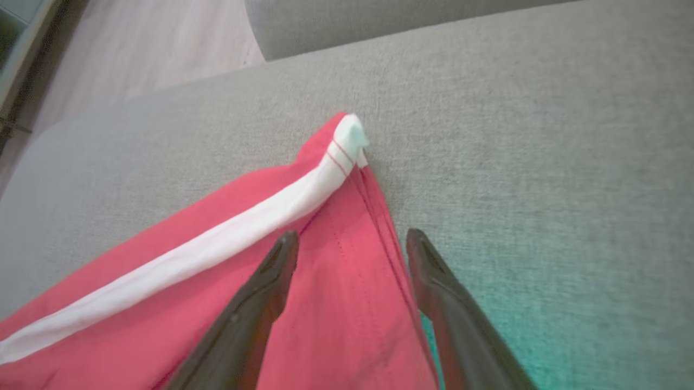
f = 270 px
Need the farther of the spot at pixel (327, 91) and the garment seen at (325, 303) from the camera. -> the spot at pixel (327, 91)
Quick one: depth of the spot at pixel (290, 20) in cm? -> 31.3 cm
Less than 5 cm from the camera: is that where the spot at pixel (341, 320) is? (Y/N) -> N
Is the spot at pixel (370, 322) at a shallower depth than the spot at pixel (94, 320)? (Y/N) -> Y
